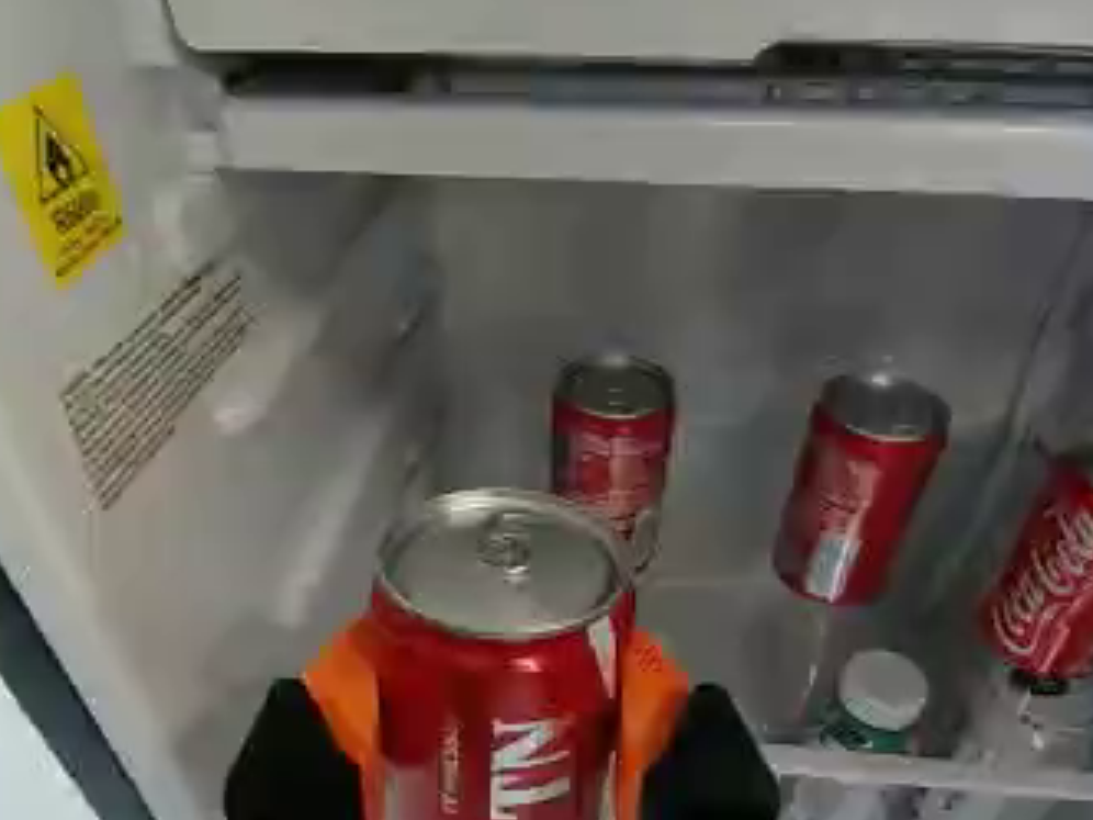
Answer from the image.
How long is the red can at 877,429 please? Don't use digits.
eleven centimetres
